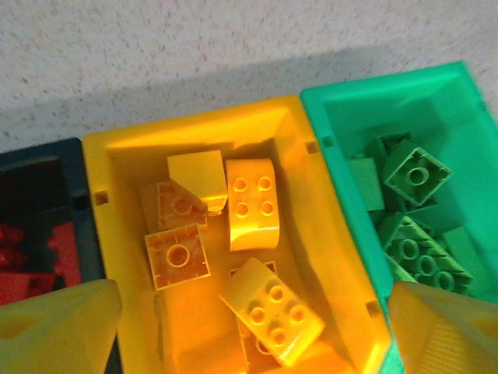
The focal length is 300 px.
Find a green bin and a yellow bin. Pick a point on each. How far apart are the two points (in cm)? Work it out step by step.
Green bin: pixel (389, 86), depth ≈ 18.5 cm
Yellow bin: pixel (194, 129), depth ≈ 16.9 cm
Gap across the image ≈ 12.0 cm
Depth gap = 18.5 - 16.9 = 1.6 cm
Straight-line distance = √(gap across the image² + depth gap²) = √(12.0² + 1.6²) = 12.1 cm
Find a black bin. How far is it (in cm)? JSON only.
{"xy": [40, 156], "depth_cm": 14.8}
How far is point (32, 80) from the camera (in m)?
0.237
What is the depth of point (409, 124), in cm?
23.6
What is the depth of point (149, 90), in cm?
24.8
